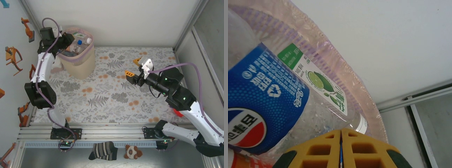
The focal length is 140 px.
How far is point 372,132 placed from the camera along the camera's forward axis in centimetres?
20.0

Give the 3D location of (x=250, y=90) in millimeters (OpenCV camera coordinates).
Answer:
(-43, 3, 67)

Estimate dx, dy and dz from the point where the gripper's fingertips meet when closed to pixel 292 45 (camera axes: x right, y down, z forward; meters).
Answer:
(-0.054, -0.079, 0.060)

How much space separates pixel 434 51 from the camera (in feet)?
1.659

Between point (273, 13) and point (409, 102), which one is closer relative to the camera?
point (273, 13)

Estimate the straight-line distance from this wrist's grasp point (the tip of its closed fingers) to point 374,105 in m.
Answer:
0.119

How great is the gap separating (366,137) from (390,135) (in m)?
0.994

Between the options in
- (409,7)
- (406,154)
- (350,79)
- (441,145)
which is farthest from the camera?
(406,154)

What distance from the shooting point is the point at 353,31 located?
0.379 metres

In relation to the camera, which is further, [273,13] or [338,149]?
[273,13]

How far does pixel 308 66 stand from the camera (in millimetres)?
153

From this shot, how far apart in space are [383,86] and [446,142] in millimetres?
463

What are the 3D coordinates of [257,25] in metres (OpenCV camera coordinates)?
(-0.078, -0.056, 0.131)

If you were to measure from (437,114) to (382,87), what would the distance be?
38.3cm

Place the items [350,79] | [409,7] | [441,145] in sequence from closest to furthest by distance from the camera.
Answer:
[350,79] → [409,7] → [441,145]

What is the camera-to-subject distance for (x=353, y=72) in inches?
7.54

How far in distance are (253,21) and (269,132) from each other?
4.25 inches

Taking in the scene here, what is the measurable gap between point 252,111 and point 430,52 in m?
0.598

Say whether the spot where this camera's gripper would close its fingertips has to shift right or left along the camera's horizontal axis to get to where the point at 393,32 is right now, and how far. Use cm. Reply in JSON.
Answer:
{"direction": "right", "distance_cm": 15.9}

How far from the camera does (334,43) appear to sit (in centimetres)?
41.4

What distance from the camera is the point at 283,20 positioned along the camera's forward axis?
0.475ft

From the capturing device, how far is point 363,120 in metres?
0.185

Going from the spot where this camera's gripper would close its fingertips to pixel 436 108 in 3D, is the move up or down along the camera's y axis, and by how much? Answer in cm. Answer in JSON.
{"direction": "down", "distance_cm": 11.2}

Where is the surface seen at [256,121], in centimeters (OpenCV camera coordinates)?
(-4.2, 1.9, 6.9)

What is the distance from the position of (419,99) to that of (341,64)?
83.2 cm

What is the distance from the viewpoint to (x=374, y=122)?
0.203 m

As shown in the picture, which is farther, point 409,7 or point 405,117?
point 405,117
